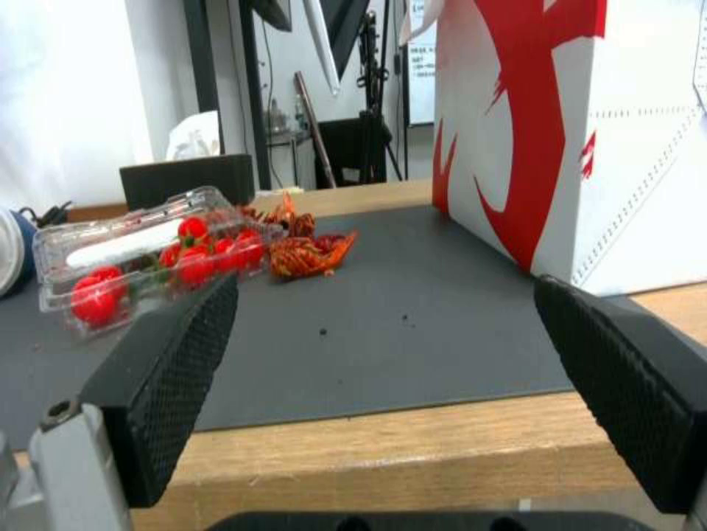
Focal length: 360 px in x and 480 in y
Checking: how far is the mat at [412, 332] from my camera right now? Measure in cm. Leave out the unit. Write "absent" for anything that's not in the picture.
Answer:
25.1
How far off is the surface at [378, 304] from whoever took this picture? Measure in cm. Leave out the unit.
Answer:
29.1
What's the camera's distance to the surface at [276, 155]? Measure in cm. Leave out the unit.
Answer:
180.3
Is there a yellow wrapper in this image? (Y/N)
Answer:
N
